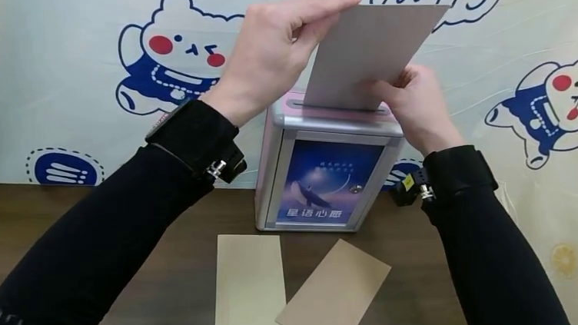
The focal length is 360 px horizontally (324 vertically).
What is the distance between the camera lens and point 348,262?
605 mm

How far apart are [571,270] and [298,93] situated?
51.8 centimetres

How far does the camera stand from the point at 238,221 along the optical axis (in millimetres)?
677

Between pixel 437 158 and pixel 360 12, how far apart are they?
19.3cm

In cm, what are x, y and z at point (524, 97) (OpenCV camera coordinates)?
(42.4, -12.9, 66.7)

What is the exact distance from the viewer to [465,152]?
0.380 m

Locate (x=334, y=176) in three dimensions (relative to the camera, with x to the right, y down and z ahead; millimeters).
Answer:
(73, 25, 571)

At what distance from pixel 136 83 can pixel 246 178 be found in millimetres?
281

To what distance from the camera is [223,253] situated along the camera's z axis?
0.604 meters

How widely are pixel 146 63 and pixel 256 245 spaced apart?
0.358 meters

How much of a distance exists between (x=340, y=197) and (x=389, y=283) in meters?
0.192

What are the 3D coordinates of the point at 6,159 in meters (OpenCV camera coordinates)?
(-0.492, -0.004, 0.638)

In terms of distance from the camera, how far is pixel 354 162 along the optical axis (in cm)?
55.3

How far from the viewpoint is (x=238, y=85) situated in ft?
1.000

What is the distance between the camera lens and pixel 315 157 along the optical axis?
539mm

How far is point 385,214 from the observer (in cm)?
69.9

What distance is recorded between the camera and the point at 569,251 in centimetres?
54.5

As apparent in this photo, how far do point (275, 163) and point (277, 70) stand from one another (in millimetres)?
242
